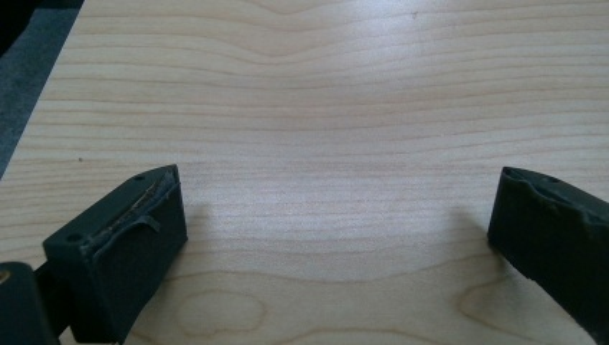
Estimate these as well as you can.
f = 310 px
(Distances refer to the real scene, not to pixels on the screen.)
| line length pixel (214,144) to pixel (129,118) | 3.5 centimetres |
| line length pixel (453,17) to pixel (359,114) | 6.7 centimetres |
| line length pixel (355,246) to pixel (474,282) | 3.6 centimetres |
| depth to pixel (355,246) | 9.5 centimetres |
